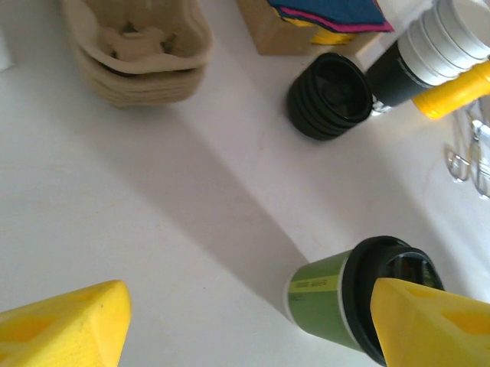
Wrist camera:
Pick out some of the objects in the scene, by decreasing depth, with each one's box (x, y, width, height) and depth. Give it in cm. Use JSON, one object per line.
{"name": "metal scissors", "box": [446, 110, 44, 90], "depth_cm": 50.6}
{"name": "yellow cylinder", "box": [413, 61, 77, 58], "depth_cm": 48.9}
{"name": "yellow cloth", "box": [282, 18, 73, 27], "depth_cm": 39.4}
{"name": "cardboard box", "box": [237, 0, 143, 56], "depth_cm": 36.3}
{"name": "stacked black cup lid", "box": [287, 53, 86, 88], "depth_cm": 34.9}
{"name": "stacked paper cup", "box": [367, 0, 123, 111], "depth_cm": 31.3}
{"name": "green paper cup", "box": [284, 236, 159, 129], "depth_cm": 22.2}

